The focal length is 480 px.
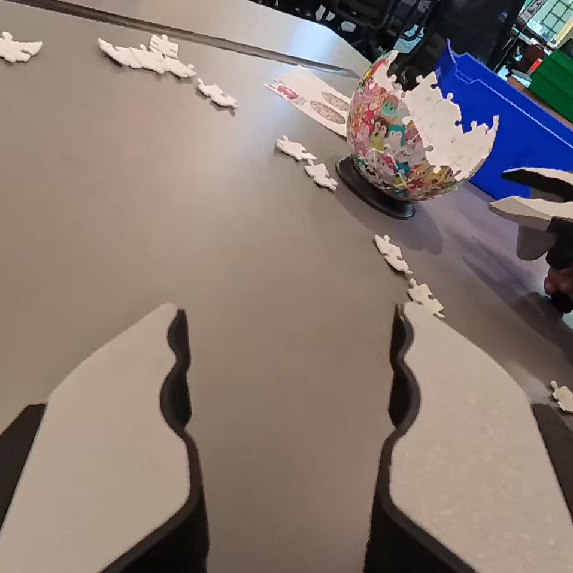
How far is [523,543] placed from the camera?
0.061 metres

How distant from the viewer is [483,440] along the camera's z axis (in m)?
0.079

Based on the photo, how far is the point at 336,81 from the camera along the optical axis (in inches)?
27.53

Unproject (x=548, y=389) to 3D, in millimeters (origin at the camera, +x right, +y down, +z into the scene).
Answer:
(203, 82, 362)

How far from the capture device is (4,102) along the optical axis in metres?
0.294

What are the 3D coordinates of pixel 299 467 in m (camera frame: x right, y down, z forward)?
(0.006, 0.080, 0.202)

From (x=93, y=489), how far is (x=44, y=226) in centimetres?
19.5

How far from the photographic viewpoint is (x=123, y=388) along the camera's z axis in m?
0.093

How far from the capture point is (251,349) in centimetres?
24.1

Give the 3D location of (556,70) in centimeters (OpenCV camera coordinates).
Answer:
(87.8, -68.0, 164.6)

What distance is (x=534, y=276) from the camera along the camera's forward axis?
53.6 centimetres

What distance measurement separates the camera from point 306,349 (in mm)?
261

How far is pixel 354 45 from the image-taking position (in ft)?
12.910
